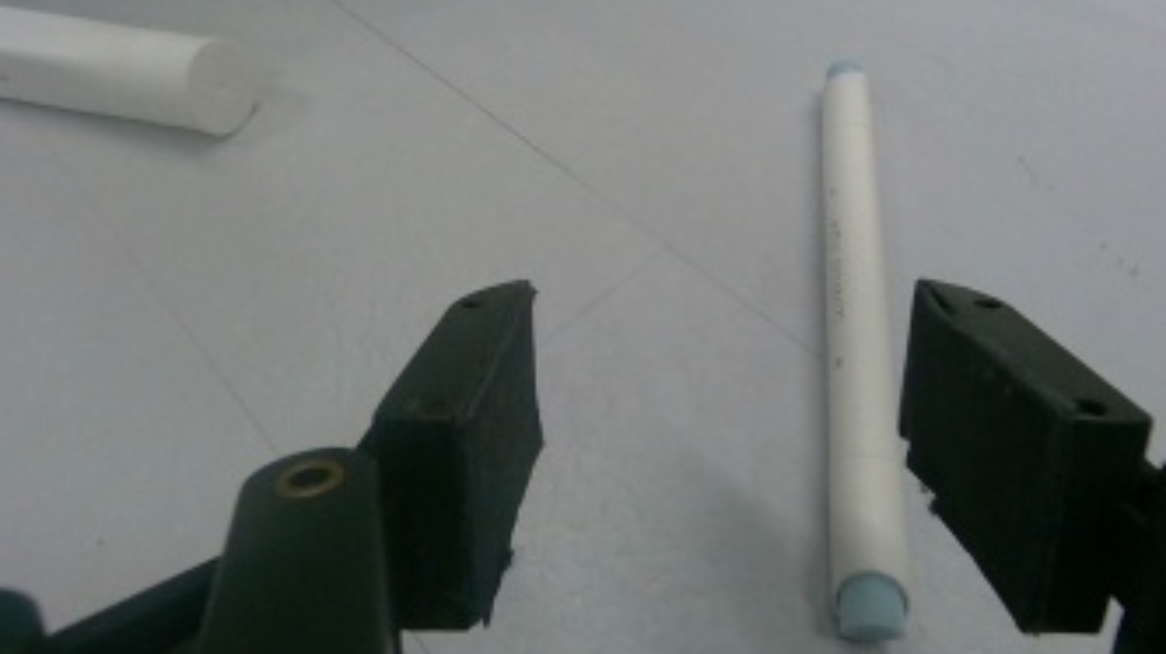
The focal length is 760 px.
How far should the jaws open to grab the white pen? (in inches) approximately 0.5 inches
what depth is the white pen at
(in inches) approximately 6.0 inches
